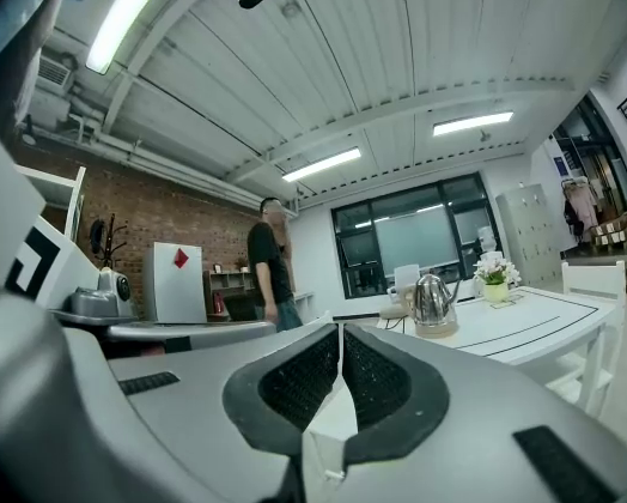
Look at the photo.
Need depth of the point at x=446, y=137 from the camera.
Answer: Estimated at 2.189 meters.
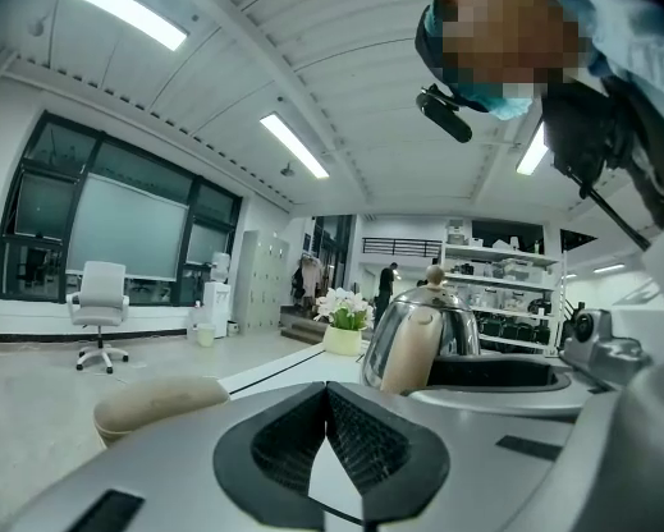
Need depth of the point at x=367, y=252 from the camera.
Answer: Estimated at 6.633 meters.
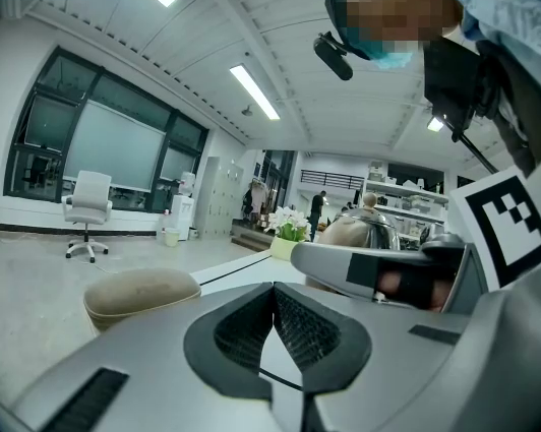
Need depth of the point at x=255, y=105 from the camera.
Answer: Estimated at 2.590 meters.
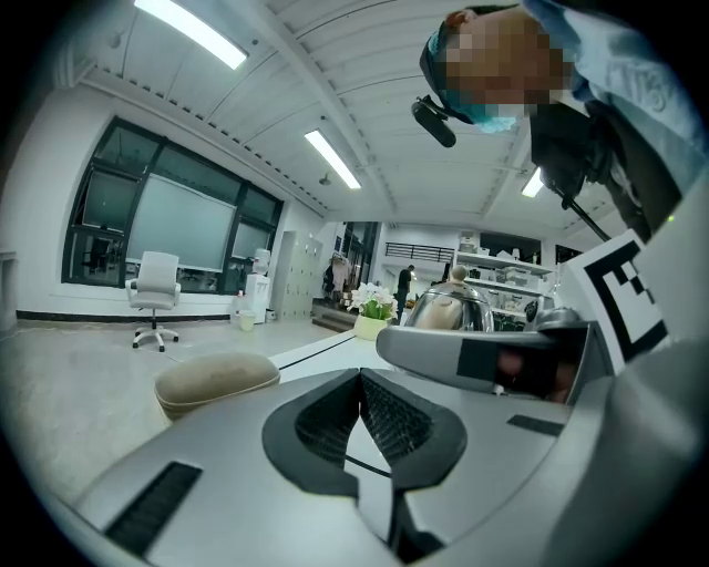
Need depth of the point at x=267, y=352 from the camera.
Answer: Estimated at 1.868 meters.
